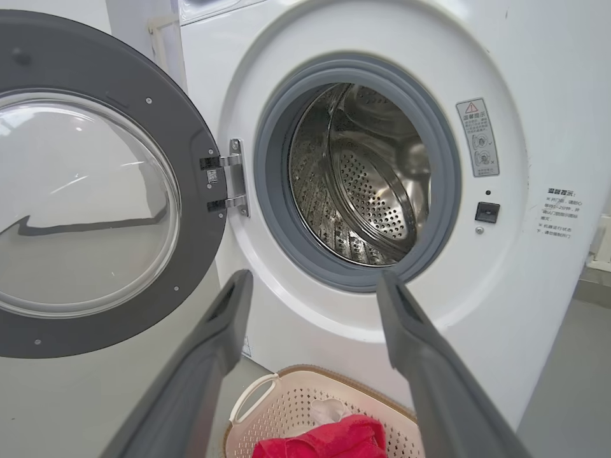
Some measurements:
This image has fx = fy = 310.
<question>Camera-wise, the spot at (564,56) or the spot at (446,106), which is closer?</question>
<answer>spot at (564,56)</answer>
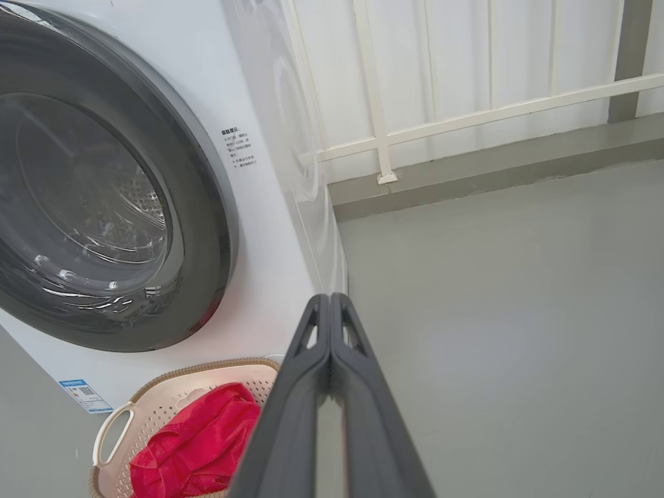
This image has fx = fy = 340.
<question>Camera-wise, the spot at (17,377) or the spot at (573,65), which is closer?</question>
<answer>spot at (17,377)</answer>
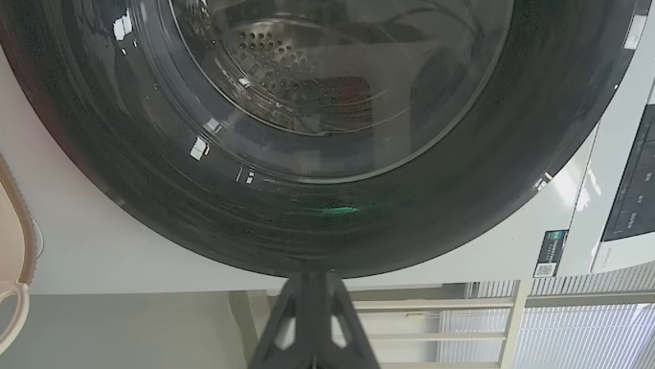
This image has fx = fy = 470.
<question>Camera-wise, the spot at (155,364) or the spot at (523,110), which is closer?</question>
<answer>spot at (523,110)</answer>
